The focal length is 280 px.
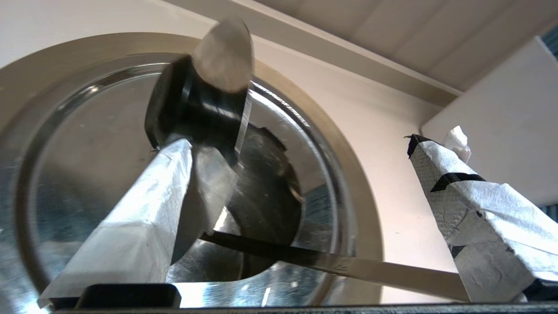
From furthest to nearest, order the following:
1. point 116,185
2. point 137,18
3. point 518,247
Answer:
point 137,18 → point 116,185 → point 518,247

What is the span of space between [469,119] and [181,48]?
29.6 cm

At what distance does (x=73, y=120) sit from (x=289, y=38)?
22.2 centimetres

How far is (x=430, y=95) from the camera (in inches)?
15.69

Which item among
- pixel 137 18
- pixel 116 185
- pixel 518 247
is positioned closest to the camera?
pixel 518 247

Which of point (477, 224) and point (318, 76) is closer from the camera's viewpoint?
point (477, 224)

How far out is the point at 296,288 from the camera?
185mm

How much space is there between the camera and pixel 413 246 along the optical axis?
10.14 inches

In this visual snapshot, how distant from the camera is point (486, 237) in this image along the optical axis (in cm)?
7.2

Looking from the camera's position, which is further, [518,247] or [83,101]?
[83,101]

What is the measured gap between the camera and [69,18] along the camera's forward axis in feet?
0.711

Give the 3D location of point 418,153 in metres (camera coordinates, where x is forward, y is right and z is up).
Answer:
(0.110, 0.054, 0.002)

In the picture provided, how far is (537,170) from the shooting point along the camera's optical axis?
0.228 metres

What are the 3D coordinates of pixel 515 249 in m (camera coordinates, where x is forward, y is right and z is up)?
(0.065, 0.055, -0.022)

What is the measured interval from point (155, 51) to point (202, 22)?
73 mm

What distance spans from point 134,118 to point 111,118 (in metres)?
0.014

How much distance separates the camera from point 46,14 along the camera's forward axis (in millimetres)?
208

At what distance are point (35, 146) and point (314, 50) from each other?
0.897 ft

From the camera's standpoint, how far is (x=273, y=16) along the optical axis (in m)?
0.285

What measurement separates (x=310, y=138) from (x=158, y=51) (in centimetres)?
15.3

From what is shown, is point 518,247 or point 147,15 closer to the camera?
point 518,247

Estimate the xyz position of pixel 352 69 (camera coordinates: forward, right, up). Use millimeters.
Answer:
(354, 90, 112)

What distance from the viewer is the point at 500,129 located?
26.1cm
